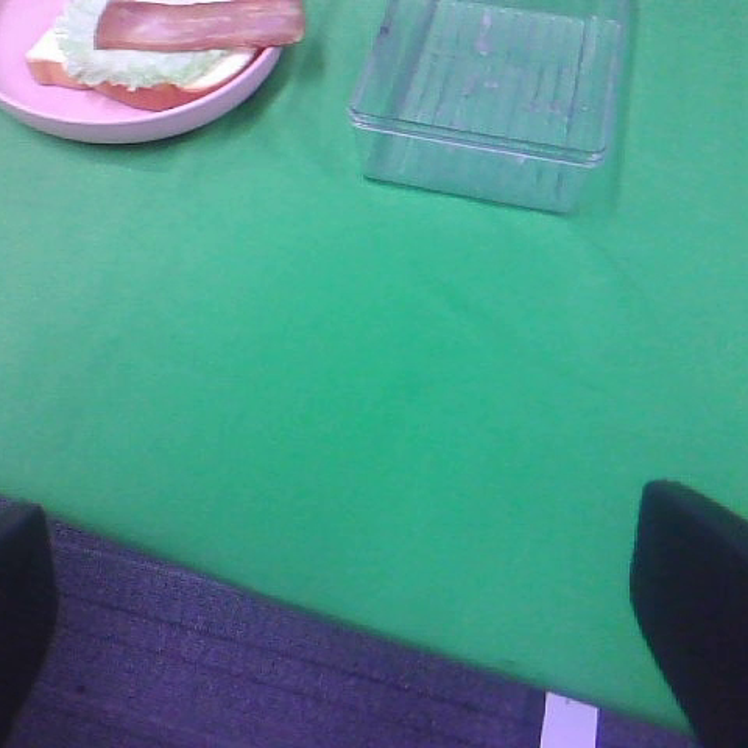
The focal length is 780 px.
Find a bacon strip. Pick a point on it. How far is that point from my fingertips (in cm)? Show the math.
Where the fingertips would meet: at (331, 549), depth ≈ 12.0 cm
Bacon strip: at (151, 27), depth ≈ 44.6 cm
Ahead = object depth - fingertip depth = 44.6 - 12.0 = 32.6 cm
Right of the fingertips ≈ -10.2 cm
Down from the fingertips ≈ -21.3 cm
Distance = √(ahead² + right² + down²) = √(32.6² + (-10.2)² + (-21.3)²) = 40.3 cm
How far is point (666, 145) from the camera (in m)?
0.44
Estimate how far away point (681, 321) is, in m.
0.38
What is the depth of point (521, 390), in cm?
36.0
